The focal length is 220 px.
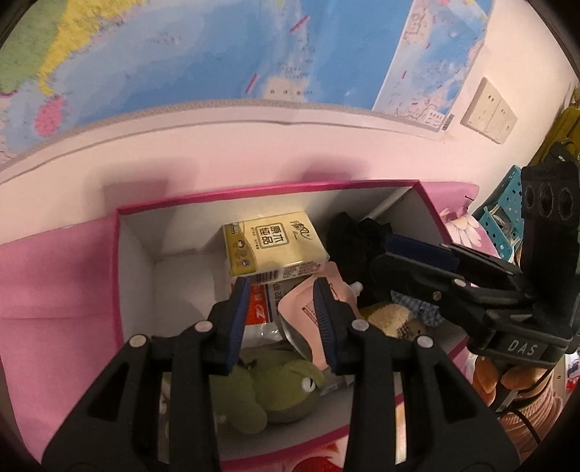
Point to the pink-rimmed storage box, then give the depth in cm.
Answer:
(253, 193), 15.5 cm

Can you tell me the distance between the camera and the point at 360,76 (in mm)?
143

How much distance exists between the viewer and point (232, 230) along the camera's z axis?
0.175m

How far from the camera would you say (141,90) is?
0.342ft

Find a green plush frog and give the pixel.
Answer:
[279, 388]

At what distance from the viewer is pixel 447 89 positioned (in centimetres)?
16.4

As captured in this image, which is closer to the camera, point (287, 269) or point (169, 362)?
point (169, 362)

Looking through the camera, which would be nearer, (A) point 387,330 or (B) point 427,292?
(B) point 427,292

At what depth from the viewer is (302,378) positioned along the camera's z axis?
125mm

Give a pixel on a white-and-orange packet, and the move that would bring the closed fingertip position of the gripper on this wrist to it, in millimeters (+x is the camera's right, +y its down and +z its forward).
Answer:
[259,308], offset (-18, 29, 39)

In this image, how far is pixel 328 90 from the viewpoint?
5.94 inches

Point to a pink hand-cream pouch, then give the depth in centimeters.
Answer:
(307, 316), 15.3 centimeters

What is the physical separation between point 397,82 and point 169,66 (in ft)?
0.613

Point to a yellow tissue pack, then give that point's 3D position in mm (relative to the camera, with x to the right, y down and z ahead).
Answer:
(272, 246), at (-6, 14, 167)

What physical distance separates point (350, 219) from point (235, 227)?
11.6 cm

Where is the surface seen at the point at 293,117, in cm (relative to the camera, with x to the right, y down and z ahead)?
(1.0, -9.0, 16.5)

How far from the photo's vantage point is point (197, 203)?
0.145 metres

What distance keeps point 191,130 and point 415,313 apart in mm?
243

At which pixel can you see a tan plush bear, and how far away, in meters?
[392, 319], 0.144 meters

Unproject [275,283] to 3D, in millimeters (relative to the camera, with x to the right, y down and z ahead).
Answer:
(-5, 44, 178)

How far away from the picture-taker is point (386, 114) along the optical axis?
184 mm

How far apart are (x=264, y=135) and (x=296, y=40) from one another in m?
0.083

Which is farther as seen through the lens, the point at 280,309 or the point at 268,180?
the point at 268,180
